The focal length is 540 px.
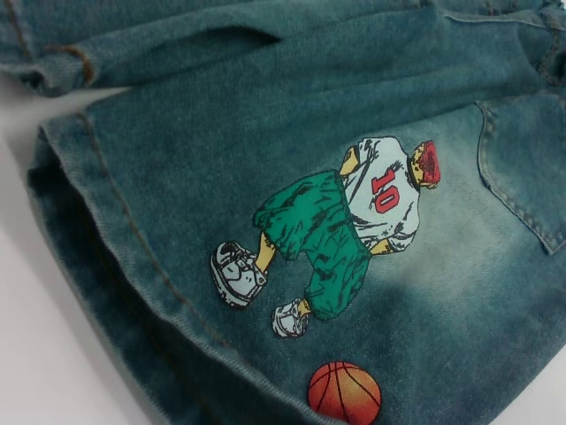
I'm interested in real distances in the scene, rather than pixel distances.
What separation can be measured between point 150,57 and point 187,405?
0.136 meters

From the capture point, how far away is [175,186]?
0.704 feet

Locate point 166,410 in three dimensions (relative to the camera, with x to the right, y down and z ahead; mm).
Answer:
(-38, 68, 189)

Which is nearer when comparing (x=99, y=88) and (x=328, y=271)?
(x=99, y=88)

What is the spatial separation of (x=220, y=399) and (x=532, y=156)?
0.311 m

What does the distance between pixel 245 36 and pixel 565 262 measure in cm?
26.7

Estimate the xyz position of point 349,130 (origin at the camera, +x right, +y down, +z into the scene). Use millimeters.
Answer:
(38, -45, 286)

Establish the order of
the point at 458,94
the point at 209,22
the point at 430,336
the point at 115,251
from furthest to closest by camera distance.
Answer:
the point at 458,94, the point at 430,336, the point at 209,22, the point at 115,251

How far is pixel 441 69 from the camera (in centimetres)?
35.7

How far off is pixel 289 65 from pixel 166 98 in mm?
73

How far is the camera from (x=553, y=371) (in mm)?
311

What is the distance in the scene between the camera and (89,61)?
7.43 inches

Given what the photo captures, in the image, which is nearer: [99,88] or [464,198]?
[99,88]

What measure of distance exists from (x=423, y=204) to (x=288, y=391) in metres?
0.141

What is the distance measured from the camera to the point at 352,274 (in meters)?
0.255

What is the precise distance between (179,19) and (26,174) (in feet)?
0.285

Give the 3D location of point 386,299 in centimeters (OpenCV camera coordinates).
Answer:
(5.3, 4.1, 26.2)

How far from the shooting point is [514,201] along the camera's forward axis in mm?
361

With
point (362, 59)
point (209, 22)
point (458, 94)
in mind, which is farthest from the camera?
point (458, 94)

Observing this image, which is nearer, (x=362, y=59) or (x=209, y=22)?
(x=209, y=22)

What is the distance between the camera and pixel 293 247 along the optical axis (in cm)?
23.7

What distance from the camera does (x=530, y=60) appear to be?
44.9cm

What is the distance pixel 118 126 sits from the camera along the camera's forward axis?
0.206 metres
